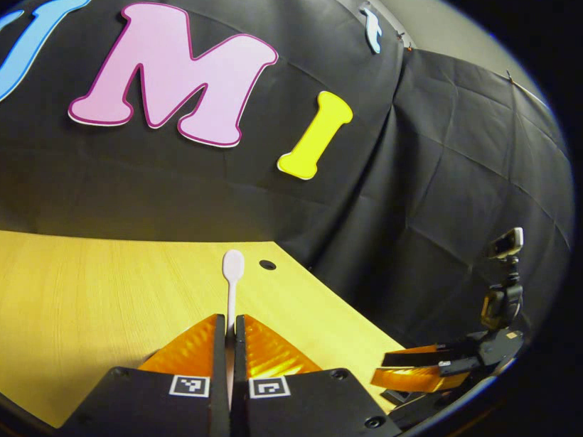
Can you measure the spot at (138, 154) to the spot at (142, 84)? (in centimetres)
15.8 cm

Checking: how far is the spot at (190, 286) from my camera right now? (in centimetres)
43.1 cm

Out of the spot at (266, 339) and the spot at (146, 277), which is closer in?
the spot at (266, 339)

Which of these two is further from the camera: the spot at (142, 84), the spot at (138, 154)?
the spot at (138, 154)

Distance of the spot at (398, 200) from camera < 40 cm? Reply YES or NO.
NO

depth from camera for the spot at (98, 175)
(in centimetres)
31.0 cm

